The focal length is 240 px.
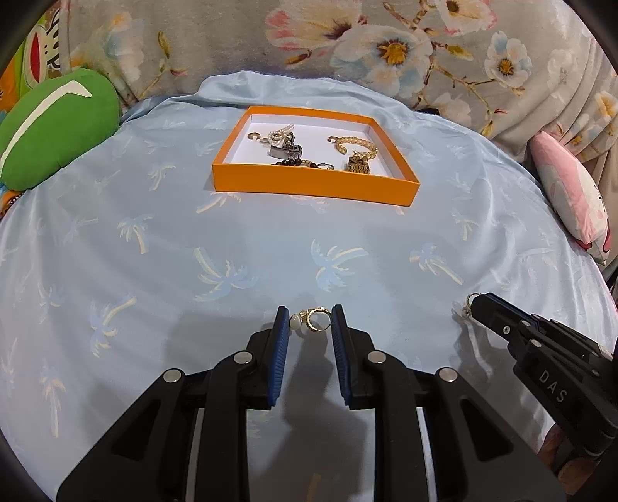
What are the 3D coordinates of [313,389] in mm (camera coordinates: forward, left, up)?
(113, -2, -75)

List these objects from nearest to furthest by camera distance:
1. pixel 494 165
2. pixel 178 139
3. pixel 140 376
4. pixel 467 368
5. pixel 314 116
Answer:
pixel 140 376
pixel 467 368
pixel 178 139
pixel 314 116
pixel 494 165

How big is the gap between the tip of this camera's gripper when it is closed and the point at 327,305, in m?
0.02

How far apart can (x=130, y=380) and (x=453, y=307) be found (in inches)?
9.02

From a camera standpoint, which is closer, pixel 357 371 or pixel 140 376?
pixel 357 371

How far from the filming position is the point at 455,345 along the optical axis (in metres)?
0.14

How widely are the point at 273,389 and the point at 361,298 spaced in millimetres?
101

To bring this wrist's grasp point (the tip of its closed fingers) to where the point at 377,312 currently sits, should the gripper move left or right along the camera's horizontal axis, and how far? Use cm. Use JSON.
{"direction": "right", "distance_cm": 4.6}

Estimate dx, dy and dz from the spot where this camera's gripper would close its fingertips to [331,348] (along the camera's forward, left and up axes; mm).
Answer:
(1, -13, -22)

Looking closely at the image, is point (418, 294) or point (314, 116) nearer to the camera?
point (418, 294)

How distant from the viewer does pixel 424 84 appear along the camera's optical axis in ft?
1.34

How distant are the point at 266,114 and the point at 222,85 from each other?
13.4cm

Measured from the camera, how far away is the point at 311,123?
355mm

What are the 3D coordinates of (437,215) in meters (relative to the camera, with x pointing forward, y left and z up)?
(0.240, -0.145, 0.040)

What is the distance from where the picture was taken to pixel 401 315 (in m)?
0.15

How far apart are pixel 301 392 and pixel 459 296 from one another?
146mm

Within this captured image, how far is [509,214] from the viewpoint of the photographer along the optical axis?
0.28 m

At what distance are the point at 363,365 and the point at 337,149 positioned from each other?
296mm

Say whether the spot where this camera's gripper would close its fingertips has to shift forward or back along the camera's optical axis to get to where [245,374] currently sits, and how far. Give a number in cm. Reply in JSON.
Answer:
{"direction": "back", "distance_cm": 5.9}

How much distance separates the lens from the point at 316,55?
364mm

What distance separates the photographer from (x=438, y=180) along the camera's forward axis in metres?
0.29

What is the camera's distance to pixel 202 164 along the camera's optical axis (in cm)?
25.3

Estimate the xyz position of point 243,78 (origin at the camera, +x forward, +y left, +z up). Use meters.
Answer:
(0.353, 0.124, 0.327)

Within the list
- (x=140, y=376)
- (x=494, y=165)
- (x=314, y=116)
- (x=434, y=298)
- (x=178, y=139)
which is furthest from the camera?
(x=494, y=165)

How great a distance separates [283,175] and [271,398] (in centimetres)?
18.6

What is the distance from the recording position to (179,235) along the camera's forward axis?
0.17 meters
